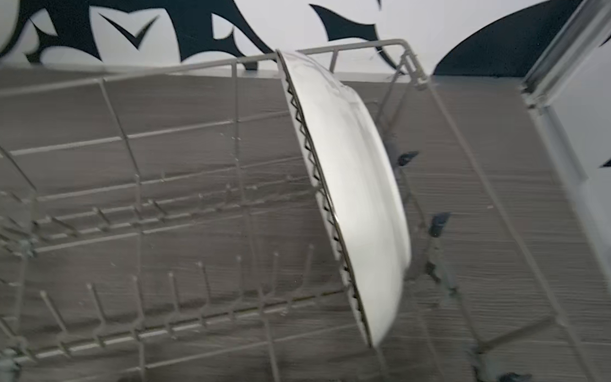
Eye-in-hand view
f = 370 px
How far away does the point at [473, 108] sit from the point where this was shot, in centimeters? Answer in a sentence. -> The camera is separated from the point at [473, 108] by 54.0 cm.
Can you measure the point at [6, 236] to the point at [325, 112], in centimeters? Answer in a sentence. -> The straight-line distance between the point at [6, 236] and the point at [325, 112] is 39.0 cm.
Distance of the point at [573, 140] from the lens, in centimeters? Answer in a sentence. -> The camera is separated from the point at [573, 140] by 56.8 cm.
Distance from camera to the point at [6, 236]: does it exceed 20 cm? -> Yes.
